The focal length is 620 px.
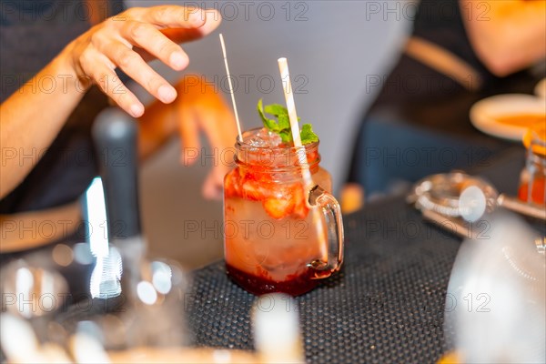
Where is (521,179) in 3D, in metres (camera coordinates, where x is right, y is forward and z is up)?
(0.38, 0.94, 0.00)

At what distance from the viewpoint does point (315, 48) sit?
2961mm

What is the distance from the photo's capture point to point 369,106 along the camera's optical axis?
5.47ft

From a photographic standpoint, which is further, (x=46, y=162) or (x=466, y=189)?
(x=46, y=162)

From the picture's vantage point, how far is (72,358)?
61 centimetres

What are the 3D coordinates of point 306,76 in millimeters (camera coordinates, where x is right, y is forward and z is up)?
(156, 2914, 493)

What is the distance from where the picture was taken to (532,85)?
163 cm

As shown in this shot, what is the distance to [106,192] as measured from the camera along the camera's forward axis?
56.7 inches

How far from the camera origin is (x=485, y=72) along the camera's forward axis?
1.68 metres

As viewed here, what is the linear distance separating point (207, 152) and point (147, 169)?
0.25m

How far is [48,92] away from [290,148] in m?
0.39

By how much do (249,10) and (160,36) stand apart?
6.60 feet

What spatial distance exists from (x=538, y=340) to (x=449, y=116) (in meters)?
0.84

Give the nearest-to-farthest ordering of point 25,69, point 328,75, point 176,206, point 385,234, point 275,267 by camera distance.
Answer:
point 275,267 → point 385,234 → point 25,69 → point 176,206 → point 328,75

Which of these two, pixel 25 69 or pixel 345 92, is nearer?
pixel 25 69

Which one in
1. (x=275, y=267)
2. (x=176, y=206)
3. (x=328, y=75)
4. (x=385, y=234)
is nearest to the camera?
(x=275, y=267)

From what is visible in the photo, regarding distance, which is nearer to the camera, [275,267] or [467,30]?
[275,267]

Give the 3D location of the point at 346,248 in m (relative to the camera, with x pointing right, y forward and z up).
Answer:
(0.10, 0.85, -0.09)

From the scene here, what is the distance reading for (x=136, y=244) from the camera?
1.38 metres

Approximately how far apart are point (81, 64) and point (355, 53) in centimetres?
250

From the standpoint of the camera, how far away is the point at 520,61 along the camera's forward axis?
5.30 feet

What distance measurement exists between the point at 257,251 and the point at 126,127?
0.93 metres

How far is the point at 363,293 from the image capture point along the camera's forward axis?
731mm
